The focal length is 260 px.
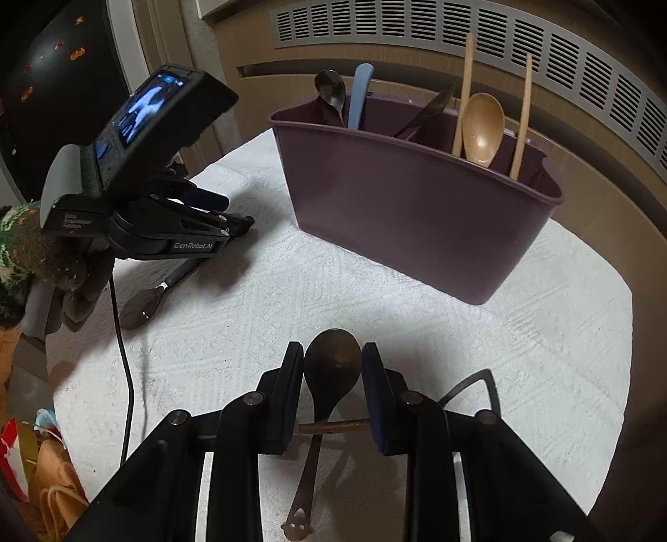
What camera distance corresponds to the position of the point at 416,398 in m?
0.075

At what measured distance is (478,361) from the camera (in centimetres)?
14.5

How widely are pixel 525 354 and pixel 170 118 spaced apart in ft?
0.835

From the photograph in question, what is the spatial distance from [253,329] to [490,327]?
0.558 ft

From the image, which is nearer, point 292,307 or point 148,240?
point 148,240

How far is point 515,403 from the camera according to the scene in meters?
0.124

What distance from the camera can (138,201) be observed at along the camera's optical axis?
10.1 centimetres

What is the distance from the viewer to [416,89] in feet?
0.747

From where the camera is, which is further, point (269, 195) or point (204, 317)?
point (269, 195)

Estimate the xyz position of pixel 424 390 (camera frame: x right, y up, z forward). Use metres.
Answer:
(0.057, -0.067, 0.141)

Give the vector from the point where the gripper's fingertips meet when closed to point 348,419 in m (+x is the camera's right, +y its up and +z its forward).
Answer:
(0.008, -0.044, 0.007)

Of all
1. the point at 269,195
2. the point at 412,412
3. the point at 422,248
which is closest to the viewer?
the point at 412,412

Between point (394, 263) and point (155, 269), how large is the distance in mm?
225

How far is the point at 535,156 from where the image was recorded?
0.117 metres

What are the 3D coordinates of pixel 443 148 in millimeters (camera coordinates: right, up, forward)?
(82, 100, 159)

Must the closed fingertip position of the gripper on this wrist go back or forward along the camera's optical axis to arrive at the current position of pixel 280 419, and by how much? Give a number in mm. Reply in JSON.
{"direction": "back", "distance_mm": 59}

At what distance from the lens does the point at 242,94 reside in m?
0.411

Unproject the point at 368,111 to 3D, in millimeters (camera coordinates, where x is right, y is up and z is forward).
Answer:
(28, 135, 169)

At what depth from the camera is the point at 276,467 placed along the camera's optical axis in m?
0.121

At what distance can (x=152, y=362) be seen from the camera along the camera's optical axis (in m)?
0.161

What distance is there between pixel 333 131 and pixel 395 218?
0.064m

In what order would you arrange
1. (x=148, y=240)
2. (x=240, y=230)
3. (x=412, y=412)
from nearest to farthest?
(x=412, y=412) < (x=148, y=240) < (x=240, y=230)

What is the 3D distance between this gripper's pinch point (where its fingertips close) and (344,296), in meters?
0.060

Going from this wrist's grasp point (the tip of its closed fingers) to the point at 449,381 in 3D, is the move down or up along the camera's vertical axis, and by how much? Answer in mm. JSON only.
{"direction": "down", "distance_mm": 26}

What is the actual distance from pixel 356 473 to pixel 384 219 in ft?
0.509

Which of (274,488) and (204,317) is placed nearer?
(274,488)

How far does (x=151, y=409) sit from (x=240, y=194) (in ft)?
0.753
